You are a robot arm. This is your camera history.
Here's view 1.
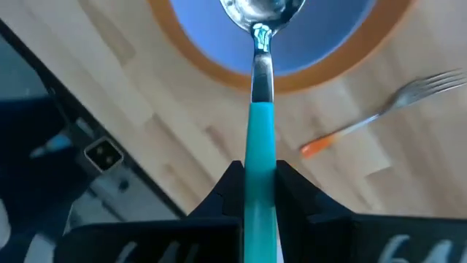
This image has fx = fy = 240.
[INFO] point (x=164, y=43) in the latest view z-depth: 0.29 m.
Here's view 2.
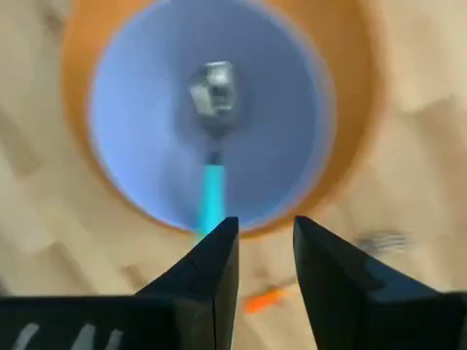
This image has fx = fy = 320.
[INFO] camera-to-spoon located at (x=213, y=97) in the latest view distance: 0.25 m.
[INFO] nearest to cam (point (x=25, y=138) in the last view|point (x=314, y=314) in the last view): Point (x=314, y=314) in the last view.
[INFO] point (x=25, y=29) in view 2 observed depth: 0.28 m.
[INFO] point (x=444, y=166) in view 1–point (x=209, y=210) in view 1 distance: 0.34 m.
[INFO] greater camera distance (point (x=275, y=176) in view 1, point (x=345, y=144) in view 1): Point (x=345, y=144) in view 1.
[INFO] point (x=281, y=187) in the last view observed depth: 0.23 m.
